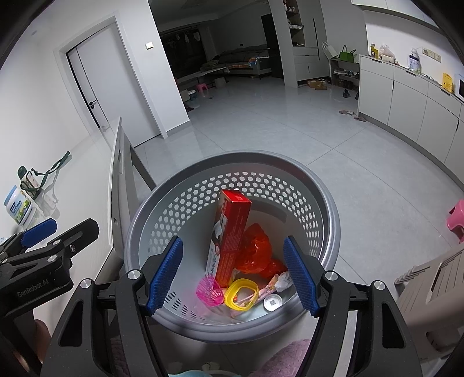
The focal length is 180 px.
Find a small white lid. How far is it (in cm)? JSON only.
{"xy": [273, 302], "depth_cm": 33.2}
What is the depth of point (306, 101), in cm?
218.1
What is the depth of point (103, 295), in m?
0.06
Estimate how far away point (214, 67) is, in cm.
478.4
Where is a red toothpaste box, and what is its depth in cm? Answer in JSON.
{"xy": [232, 235], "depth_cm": 29.9}
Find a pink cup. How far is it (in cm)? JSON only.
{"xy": [209, 294], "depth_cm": 31.5}
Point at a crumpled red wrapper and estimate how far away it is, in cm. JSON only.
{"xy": [257, 252], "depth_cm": 30.3}
